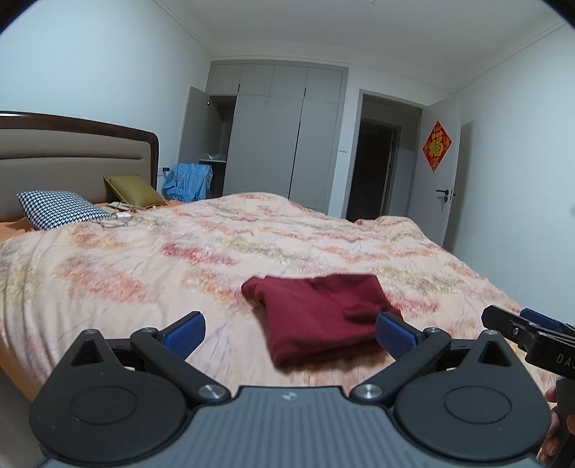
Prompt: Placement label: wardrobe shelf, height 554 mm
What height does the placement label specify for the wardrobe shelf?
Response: The label specifies a height of 554 mm.

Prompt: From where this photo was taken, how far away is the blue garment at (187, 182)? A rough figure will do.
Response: about 9 feet

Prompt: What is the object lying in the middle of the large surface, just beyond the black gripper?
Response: A dark red cloth

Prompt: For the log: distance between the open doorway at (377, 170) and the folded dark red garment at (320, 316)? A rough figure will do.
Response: about 15 feet

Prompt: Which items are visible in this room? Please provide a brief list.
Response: Bed, headboard, cushions, red cloth, wardrobe, door, blue cloth

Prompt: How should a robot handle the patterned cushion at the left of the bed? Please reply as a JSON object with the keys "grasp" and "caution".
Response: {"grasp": "Pinch a corner or edge gently between the fingers", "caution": "Lift slowly, as the cushion is soft and may deform or slip"}

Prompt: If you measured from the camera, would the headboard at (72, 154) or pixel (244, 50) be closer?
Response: the headboard at (72, 154)

